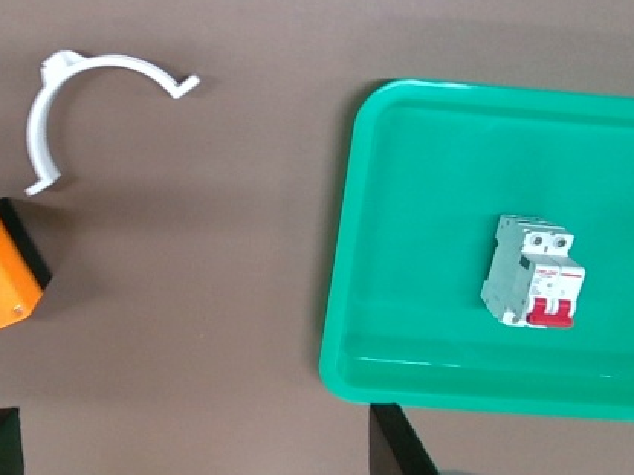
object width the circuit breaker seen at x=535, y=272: 66 mm
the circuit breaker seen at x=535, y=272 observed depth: 407 mm
